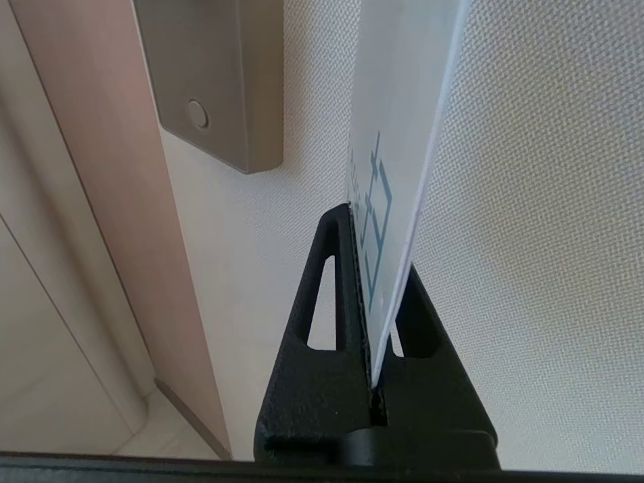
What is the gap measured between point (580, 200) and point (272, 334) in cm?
24.7

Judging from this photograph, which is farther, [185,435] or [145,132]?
[185,435]

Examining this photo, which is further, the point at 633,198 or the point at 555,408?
the point at 555,408

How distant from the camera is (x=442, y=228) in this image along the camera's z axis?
17.9cm

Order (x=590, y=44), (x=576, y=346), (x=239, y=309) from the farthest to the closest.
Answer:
1. (x=239, y=309)
2. (x=576, y=346)
3. (x=590, y=44)

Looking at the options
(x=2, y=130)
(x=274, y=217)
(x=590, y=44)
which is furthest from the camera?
(x=2, y=130)

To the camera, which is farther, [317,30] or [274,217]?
[274,217]

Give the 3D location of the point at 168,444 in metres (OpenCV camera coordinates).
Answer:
(-0.332, 0.438, 0.924)

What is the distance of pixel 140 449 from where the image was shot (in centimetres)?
92.5

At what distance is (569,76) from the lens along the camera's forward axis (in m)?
0.12

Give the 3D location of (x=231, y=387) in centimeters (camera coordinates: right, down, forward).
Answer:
(-10.2, 16.4, 48.4)

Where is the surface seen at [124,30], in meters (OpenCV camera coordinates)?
(-0.152, -0.162, 0.330)

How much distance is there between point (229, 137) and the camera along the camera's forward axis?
20.8 centimetres

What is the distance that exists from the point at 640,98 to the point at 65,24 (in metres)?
0.46

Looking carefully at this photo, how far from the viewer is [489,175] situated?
153 mm

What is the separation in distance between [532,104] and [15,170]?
57.6 centimetres

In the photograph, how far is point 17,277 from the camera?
22.37 inches

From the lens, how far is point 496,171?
0.15m

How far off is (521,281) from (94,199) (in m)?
0.61

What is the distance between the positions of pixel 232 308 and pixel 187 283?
18.3 cm

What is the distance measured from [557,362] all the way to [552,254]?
5.0 cm

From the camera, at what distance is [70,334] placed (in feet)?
2.23

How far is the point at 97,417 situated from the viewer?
0.82m
